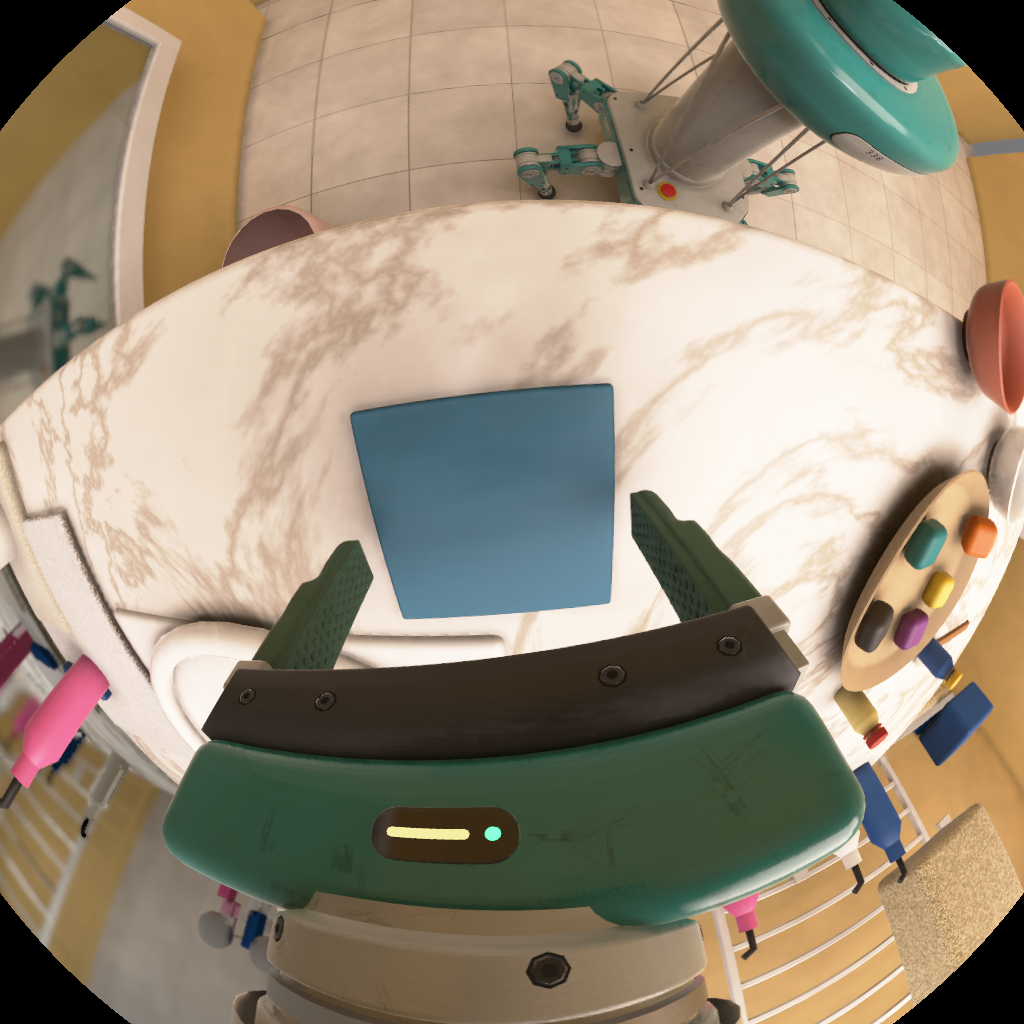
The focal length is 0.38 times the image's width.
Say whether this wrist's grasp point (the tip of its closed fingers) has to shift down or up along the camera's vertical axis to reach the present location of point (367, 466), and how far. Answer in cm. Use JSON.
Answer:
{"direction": "up", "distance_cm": 3.0}

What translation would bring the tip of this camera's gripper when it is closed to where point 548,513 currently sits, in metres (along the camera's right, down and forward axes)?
(0.023, -0.010, 0.016)

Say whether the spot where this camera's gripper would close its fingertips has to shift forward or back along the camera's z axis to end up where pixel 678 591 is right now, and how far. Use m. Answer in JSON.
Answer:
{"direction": "back", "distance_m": 0.050}

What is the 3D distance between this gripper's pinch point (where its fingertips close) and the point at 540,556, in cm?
3.4

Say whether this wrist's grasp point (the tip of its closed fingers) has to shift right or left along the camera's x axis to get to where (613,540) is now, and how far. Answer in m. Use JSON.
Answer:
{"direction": "right", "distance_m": 0.055}

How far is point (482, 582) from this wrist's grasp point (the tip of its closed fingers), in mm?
39

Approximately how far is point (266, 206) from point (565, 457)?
1.320 metres

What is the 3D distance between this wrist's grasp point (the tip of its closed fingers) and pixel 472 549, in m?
0.026

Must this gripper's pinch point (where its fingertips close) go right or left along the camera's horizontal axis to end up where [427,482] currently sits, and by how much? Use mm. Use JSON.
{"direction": "left", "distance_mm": 29}

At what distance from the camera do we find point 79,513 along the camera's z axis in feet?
0.554

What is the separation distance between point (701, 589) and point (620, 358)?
0.327 feet

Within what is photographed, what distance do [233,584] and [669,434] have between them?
10.08 inches

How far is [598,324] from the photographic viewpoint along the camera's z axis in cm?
13.8

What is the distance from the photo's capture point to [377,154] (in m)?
0.702

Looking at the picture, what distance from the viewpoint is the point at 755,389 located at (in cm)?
14.8

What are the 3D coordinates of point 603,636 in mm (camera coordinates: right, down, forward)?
(52, 71, 206)

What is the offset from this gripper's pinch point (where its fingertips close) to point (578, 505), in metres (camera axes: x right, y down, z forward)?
(0.036, -0.013, 0.014)

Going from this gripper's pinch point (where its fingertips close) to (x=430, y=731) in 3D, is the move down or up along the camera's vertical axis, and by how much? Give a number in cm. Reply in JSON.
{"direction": "down", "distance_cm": 2.3}

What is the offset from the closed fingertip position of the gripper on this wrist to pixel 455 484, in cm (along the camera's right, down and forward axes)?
(-1.7, -2.2, 0.9)

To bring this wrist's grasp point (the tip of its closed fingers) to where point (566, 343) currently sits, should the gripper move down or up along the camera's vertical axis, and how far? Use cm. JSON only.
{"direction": "up", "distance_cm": 7.7}
